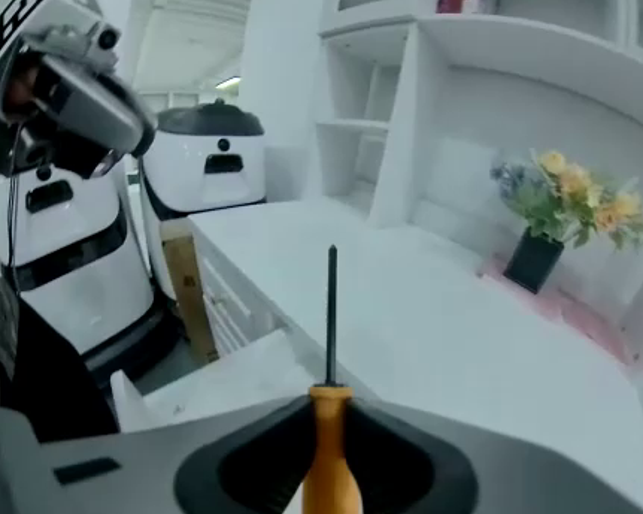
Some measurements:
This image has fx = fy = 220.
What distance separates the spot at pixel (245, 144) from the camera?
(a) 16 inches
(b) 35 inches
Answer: b
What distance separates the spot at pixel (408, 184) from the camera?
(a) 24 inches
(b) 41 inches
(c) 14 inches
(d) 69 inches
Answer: a
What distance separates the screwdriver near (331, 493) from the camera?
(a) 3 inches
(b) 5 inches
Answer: a
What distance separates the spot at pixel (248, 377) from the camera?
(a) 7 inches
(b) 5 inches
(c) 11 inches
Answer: c
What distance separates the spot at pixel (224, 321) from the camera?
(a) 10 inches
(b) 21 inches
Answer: b
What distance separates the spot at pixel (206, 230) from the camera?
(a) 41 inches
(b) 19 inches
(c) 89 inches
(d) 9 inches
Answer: b
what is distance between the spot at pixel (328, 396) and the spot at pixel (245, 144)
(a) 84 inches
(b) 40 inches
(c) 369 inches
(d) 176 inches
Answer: b
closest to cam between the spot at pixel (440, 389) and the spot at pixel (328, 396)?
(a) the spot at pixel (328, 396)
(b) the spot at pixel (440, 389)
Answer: a
